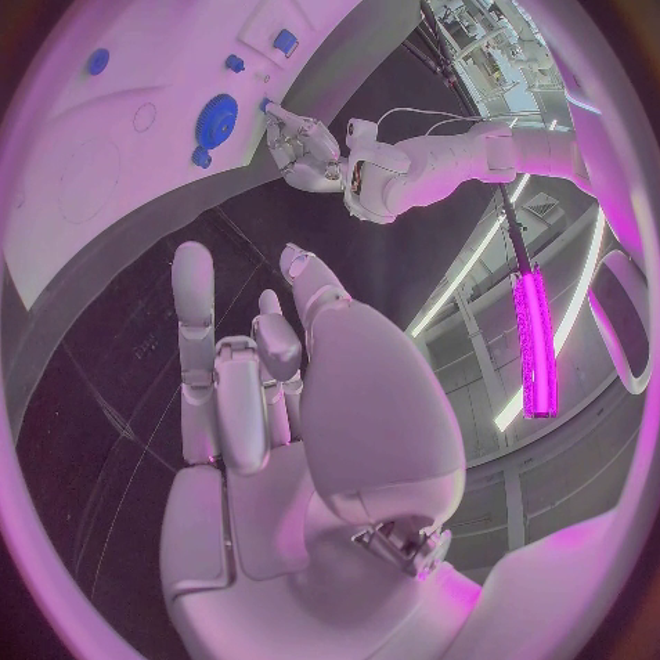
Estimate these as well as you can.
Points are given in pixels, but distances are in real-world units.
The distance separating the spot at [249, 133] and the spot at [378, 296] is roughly 43 inches.
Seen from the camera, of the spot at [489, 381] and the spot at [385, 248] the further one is the spot at [489, 381].
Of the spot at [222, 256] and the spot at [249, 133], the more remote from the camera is the spot at [222, 256].
